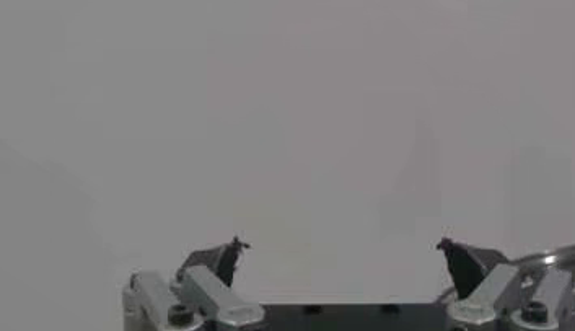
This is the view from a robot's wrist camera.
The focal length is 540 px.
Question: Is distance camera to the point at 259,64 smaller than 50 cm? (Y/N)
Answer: N

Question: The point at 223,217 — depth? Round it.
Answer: Looks like 68 cm.

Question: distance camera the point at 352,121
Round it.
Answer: It's 67 cm away.

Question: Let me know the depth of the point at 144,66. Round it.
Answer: The camera is 66 cm from the point at 144,66.

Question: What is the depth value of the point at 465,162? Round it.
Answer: Estimated at 67 cm.

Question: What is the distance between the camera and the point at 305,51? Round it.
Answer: The point at 305,51 sits about 66 cm away.

